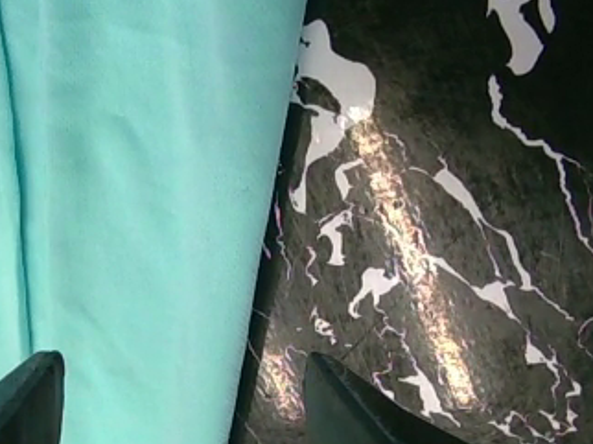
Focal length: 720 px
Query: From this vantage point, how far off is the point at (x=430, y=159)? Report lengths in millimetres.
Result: Looks like 201mm.
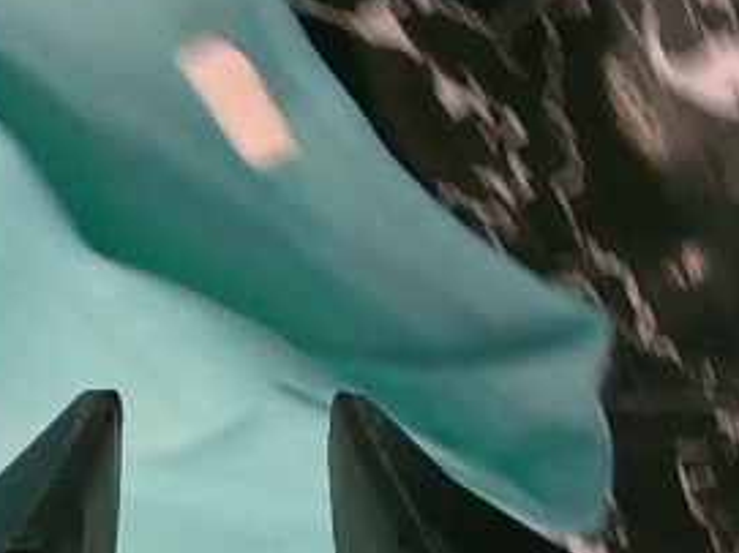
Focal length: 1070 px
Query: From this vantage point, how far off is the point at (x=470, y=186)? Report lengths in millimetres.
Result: Looks like 229mm.
